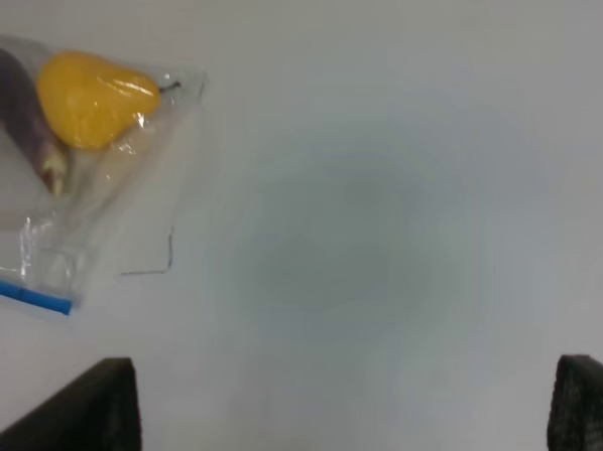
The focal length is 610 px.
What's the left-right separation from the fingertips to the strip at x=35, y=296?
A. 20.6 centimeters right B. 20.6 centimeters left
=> B.
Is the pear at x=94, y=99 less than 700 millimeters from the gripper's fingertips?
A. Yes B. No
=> A.
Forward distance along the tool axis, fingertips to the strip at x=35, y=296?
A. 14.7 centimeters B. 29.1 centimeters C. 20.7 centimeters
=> B.
